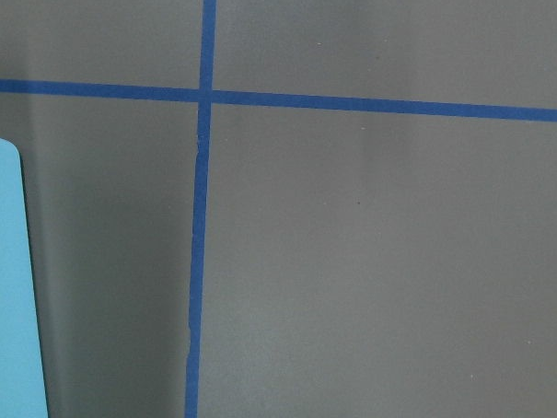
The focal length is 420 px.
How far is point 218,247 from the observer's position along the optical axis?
0.342 metres

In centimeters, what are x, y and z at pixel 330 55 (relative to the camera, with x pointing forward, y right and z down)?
(33.5, 4.1, -12.2)

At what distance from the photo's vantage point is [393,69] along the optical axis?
33.8 centimetres

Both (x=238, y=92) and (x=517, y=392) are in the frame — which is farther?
(x=517, y=392)

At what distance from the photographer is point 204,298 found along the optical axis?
0.344 metres

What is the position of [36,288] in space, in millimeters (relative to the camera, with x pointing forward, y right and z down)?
(338, -192, 63)

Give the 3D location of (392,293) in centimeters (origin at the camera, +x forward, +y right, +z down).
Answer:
(34.9, 9.4, 6.9)

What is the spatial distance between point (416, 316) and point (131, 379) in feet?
0.781

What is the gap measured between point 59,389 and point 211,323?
13.3 centimetres

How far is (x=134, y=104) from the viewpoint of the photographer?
332 mm

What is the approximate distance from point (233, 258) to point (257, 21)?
188 mm

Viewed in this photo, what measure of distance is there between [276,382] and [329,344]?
5.3 cm

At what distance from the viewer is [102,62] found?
1.080 feet

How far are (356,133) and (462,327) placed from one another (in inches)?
7.21

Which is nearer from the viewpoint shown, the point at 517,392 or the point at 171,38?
the point at 171,38

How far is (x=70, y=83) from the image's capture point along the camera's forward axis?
32.9 centimetres

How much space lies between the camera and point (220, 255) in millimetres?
342

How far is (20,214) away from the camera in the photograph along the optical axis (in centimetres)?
32.1

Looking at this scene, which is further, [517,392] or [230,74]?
[517,392]

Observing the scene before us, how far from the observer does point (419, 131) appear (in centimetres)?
34.2

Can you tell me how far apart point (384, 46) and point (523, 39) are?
114 millimetres
